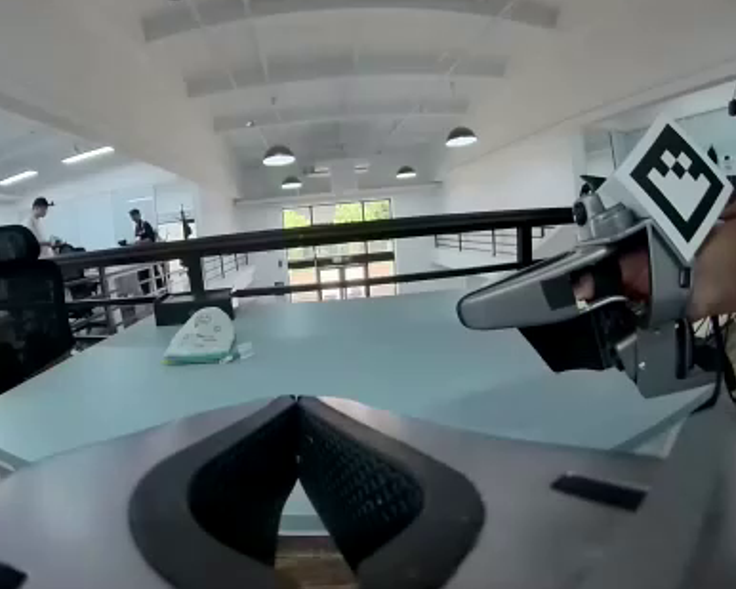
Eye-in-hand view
- camera depth of the pouch near (199, 336): 55.6 cm
- camera depth of the spot at (510, 357): 52.1 cm
- camera depth of the spot at (531, 414): 36.2 cm
- camera depth of the spot at (313, 237): 103.6 cm
- camera depth of the spot at (481, 237): 602.5 cm
- camera depth of the spot at (75, 86): 126.5 cm
- more remote of the spot at (321, 132) and the spot at (429, 210): the spot at (429, 210)
